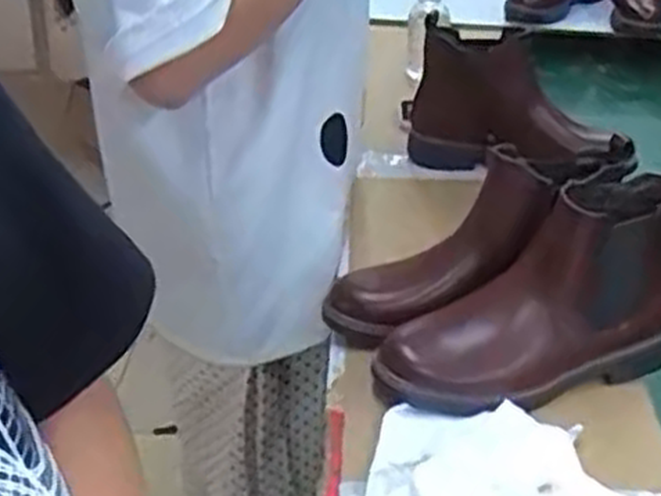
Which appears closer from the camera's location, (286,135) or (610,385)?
(610,385)

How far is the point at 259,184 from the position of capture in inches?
32.69

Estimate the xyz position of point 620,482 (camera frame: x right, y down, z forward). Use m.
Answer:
(0.211, 0.171, 0.662)

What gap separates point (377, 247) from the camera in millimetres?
1056

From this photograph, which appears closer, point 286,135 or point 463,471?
point 463,471

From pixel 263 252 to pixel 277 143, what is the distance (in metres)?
0.103

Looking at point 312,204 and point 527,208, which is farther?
point 312,204

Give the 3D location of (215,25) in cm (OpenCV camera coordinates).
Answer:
(-8.4, -16.3, 66.9)

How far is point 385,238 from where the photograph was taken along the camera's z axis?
1.061 m

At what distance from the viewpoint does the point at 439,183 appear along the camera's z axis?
3.442 feet

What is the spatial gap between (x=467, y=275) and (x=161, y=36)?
0.306 meters

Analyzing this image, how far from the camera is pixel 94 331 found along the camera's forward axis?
1.217 ft

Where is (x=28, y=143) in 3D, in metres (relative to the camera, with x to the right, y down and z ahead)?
(-0.115, -0.040, 0.348)

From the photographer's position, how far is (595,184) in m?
0.727

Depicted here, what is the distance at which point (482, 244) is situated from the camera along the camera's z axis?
0.747 meters

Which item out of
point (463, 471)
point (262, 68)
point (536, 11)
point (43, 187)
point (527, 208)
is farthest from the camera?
point (536, 11)

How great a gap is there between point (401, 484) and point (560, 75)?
90.9 cm

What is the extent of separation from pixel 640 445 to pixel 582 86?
0.776 m

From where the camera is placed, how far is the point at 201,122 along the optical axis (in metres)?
0.809

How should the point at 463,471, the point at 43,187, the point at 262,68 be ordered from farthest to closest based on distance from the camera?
the point at 262,68 → the point at 463,471 → the point at 43,187

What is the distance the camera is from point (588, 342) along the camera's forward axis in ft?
2.282

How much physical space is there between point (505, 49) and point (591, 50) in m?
0.535

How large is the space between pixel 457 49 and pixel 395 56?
0.442 m
